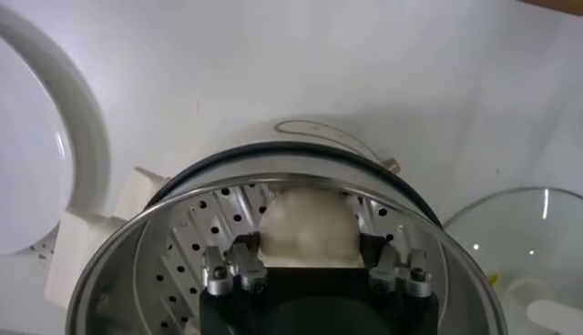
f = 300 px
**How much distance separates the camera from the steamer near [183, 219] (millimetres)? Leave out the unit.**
249

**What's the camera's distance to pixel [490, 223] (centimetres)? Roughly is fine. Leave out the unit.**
41

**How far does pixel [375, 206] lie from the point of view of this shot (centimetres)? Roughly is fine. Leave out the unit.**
25

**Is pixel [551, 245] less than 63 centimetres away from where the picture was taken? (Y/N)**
Y

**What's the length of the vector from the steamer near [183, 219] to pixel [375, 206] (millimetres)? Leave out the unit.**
162

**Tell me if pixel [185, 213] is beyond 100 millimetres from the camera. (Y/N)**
Y

